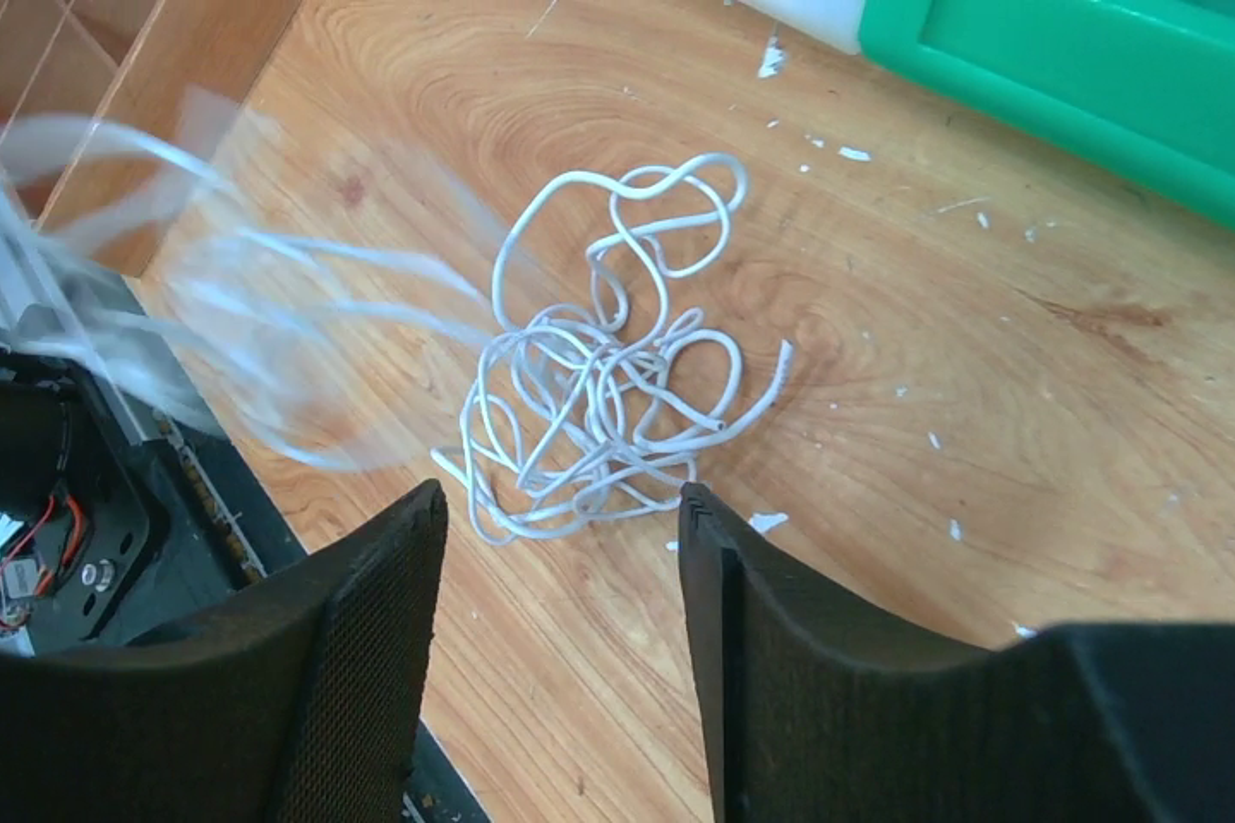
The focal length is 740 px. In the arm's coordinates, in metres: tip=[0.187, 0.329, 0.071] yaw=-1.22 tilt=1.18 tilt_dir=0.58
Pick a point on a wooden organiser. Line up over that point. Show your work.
Wooden organiser: at (122, 64)
Spot straight below the gripper: (684, 528)
Gap right in the image: about -0.252 m
Gap up in the image: about 0.220 m
Image right, in the arm's axes = (cos(yaw), sin(yaw)) = (cos(-1.22), sin(-1.22)) = (0.344, -0.939)
Image up, in the arm's axes = (-sin(yaw), cos(yaw)) = (0.939, 0.344)
Move = gap right * image right + gap up * image up = -0.252 * (0.344, -0.939) + 0.220 * (0.939, 0.344) = (0.120, 0.312) m
New position = tip + move = (0.187, 0.329) + (0.120, 0.312) = (0.307, 0.641) m
Distance to move = sqrt(0.120^2 + 0.312^2) = 0.334 m
Lined up to begin with (within 0.02 m)? 0.334 >= 0.02, so no
